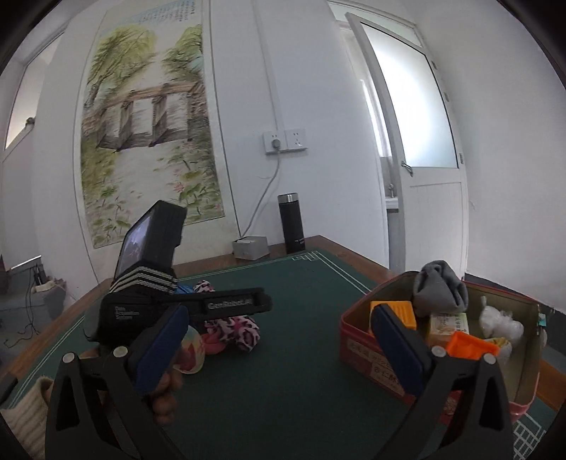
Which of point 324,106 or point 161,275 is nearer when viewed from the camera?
point 161,275

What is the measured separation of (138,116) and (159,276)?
92.4 centimetres

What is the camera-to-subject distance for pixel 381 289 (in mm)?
276

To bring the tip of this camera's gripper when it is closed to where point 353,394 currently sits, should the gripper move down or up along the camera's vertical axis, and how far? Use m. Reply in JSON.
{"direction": "down", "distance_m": 0.126}

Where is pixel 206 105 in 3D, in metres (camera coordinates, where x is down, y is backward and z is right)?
(-0.547, -0.717, -0.289)

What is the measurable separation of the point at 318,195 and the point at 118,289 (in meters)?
0.836

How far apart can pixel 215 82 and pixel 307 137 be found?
46.4 cm

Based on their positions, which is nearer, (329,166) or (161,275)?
(161,275)

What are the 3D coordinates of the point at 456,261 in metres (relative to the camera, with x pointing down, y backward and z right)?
(0.139, -1.110, 1.221)

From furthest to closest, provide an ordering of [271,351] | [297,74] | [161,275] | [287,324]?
[297,74], [287,324], [271,351], [161,275]

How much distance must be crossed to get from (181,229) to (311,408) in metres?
0.213

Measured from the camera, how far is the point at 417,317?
0.731 feet

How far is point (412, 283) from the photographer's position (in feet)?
0.983

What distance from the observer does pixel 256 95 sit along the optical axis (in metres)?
0.747

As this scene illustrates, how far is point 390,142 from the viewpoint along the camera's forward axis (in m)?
0.790

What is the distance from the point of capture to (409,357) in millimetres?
65

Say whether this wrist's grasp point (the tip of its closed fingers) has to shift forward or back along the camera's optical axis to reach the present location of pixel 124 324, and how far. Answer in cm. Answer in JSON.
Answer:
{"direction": "back", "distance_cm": 3.2}

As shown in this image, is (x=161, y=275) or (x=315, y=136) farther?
(x=315, y=136)

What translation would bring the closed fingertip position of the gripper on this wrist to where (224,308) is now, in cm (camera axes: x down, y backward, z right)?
(1.3, -2.3, -4.1)

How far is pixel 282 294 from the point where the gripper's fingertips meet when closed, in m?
0.319

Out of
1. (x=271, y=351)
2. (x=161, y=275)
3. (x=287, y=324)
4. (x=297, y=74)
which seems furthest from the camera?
(x=297, y=74)

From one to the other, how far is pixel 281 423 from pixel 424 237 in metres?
1.073

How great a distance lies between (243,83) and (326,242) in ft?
2.415

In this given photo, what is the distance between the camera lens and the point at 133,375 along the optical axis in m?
0.054

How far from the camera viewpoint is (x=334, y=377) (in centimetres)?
21.0

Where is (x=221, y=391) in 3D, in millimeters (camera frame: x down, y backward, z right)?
(179, -207, -68)

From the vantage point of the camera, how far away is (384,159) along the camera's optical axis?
900 millimetres
